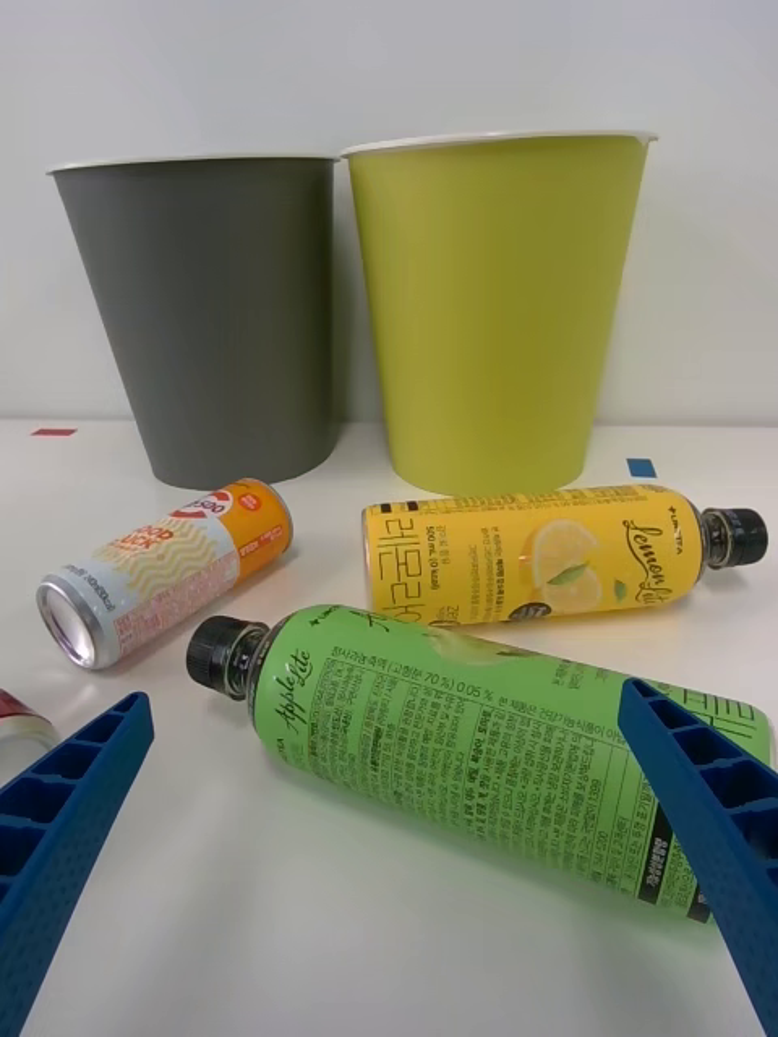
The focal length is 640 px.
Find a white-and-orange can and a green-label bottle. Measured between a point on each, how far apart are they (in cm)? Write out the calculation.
White-and-orange can: pixel (162, 567), depth: about 31.3 cm
Green-label bottle: pixel (469, 729), depth: about 19.3 cm
Difference across the image: about 14.1 cm
Depth difference = 31.3 - 19.3 = 12.0 cm
Total distance = sqrt(difference across the image^2 + depth difference^2) = sqrt(14.1^2 + 12.0^2) = 18.5 cm
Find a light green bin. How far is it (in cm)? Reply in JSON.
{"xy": [496, 307], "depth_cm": 39.3}
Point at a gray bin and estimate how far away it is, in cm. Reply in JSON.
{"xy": [203, 318], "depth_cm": 43.2}
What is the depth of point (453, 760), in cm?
19.3
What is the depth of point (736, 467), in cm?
50.0
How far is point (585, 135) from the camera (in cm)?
34.4
